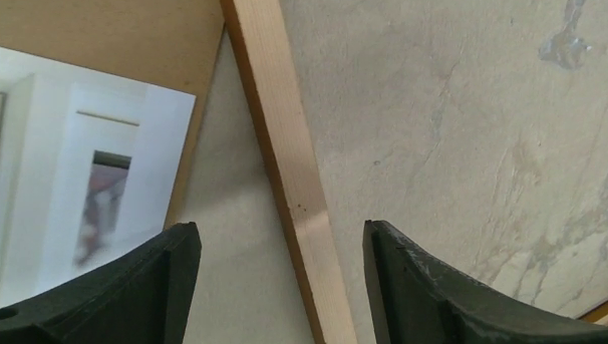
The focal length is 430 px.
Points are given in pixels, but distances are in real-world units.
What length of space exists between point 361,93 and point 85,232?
0.392ft

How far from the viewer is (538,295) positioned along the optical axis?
0.280m

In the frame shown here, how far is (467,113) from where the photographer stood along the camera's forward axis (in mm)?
208

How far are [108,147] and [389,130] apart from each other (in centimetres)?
11.6

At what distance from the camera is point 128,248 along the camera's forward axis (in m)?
0.162

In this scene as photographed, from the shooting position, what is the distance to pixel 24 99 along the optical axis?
0.133 m

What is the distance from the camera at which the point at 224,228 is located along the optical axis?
0.178 metres

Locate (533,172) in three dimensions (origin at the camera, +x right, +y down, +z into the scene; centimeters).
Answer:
(12.8, 0.0, 24.0)

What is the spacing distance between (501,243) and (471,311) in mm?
196

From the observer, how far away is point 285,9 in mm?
158

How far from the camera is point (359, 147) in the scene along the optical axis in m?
0.191

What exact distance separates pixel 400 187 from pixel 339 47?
7.4cm

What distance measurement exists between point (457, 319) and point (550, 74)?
0.197 metres

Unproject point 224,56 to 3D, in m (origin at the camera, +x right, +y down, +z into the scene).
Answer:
(-0.029, -0.042, 0.155)

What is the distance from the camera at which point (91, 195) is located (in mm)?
150

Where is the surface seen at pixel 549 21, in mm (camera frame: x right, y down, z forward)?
(121, -74, 209)

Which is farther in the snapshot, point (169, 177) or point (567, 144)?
point (567, 144)

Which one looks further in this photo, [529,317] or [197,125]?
[197,125]

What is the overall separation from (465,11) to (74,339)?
0.619 ft

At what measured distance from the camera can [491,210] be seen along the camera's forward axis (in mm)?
237

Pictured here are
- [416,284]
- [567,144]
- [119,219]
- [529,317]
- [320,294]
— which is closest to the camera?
[529,317]

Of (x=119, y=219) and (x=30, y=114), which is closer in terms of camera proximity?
(x=30, y=114)

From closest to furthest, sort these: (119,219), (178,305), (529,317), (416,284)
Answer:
1. (529,317)
2. (416,284)
3. (178,305)
4. (119,219)
